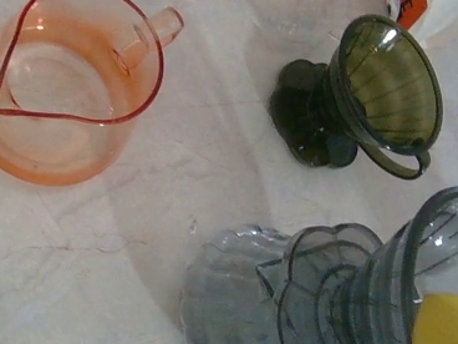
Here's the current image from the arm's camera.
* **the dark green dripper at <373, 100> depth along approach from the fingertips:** 30.2 centimetres.
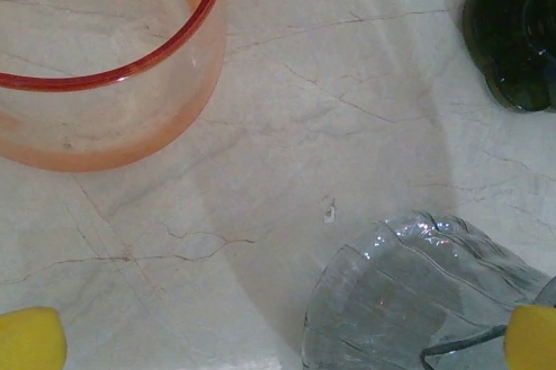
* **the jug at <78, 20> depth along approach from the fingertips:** 10.6 centimetres.
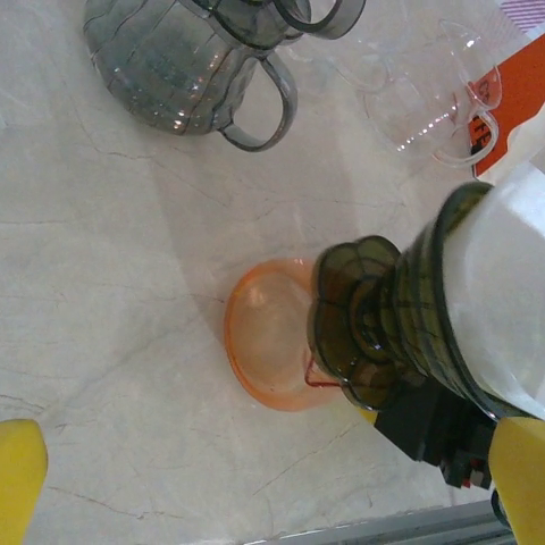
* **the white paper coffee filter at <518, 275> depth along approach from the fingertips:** 9.9 centimetres.
